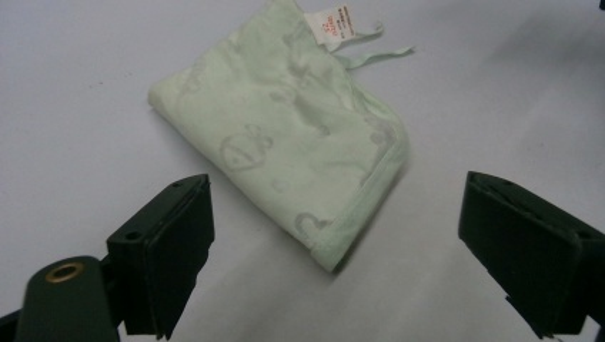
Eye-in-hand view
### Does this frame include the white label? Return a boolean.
true

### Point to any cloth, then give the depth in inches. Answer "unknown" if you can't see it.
x=286, y=136, 6 inches

